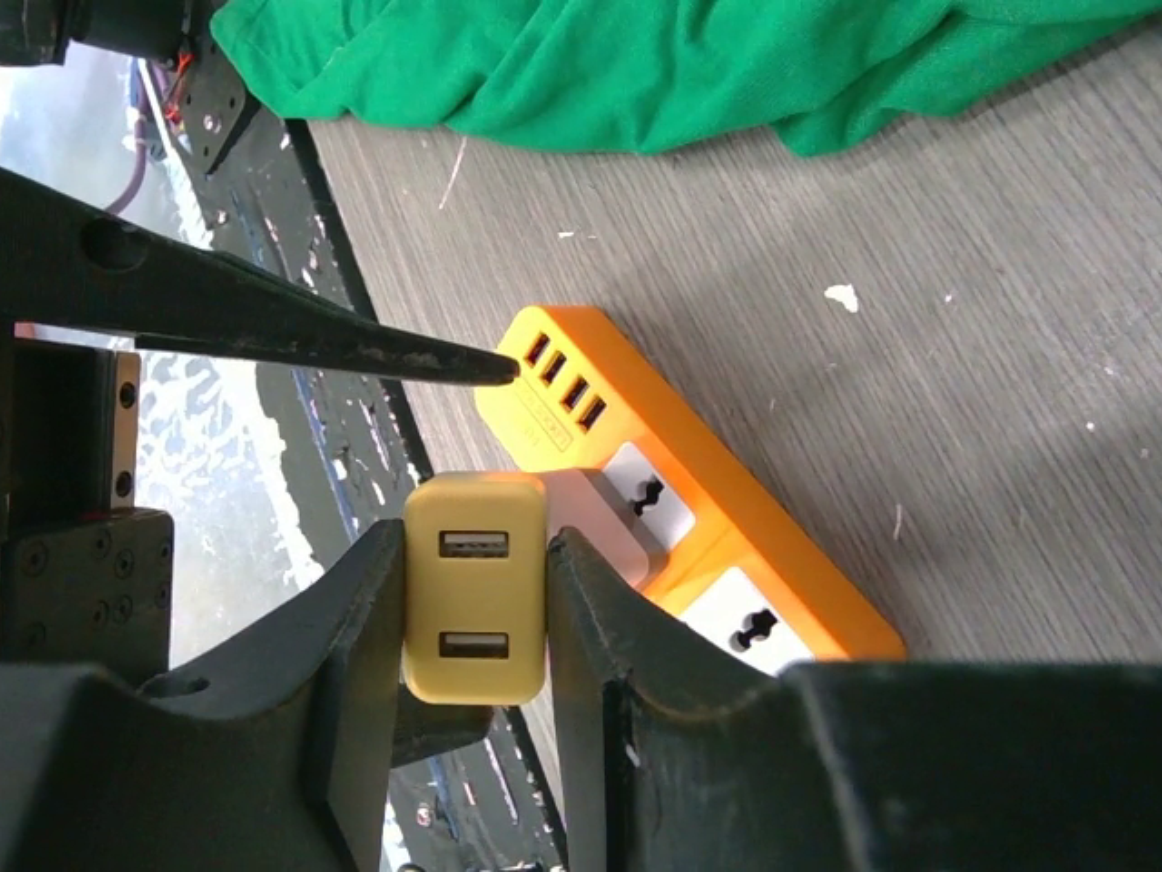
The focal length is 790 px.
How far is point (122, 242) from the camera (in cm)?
11.9
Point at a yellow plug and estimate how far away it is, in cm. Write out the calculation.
Position in the image: (474, 513)
Edges: (475, 473), (475, 703)
Size in the image = 703 - 473 = 230 px
Physical size ≈ 4.1 cm
Distance from the camera = focal length * physical size / size in the image = 790 * 4.1 / 230 = 14.1 cm
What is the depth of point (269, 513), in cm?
46.2
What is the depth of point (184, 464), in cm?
53.9
